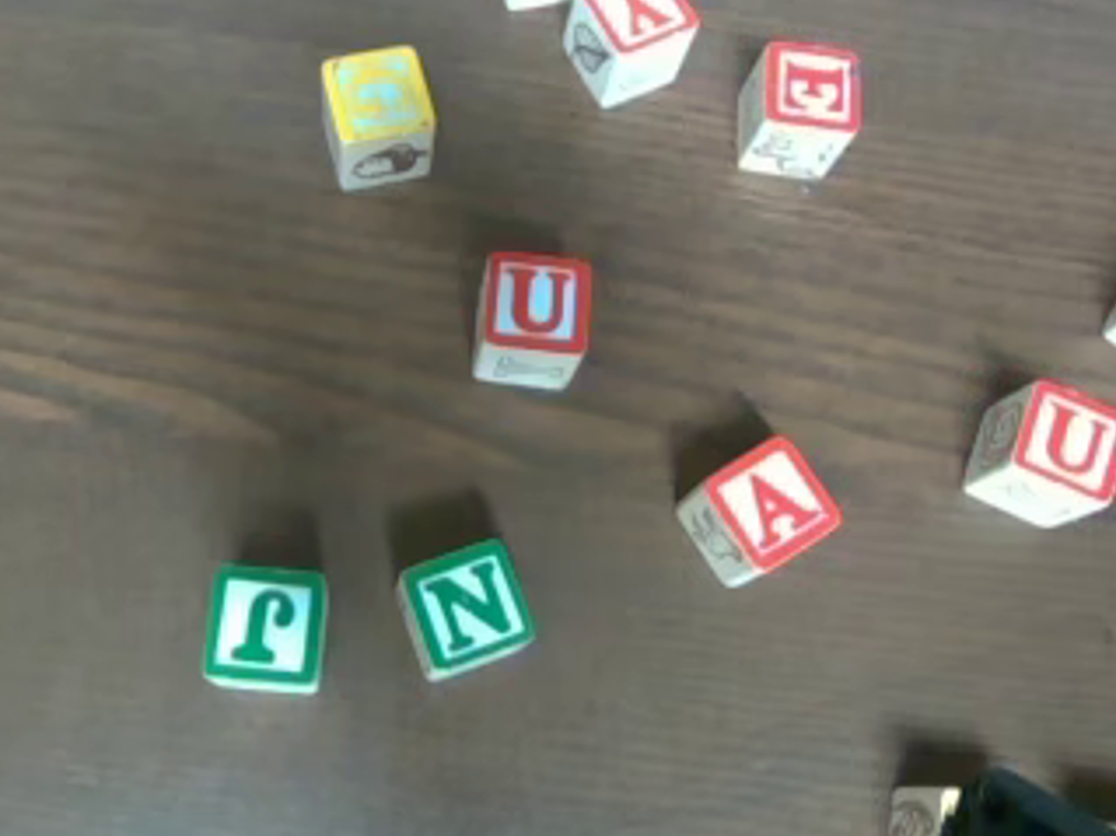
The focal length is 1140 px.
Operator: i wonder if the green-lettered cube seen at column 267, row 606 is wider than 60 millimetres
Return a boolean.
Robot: False
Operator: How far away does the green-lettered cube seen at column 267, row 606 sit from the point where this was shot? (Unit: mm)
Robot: 302 millimetres
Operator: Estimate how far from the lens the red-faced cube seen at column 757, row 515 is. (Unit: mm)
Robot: 316 millimetres
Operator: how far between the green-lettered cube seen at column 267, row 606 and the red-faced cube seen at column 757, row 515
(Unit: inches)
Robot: 5.4 inches
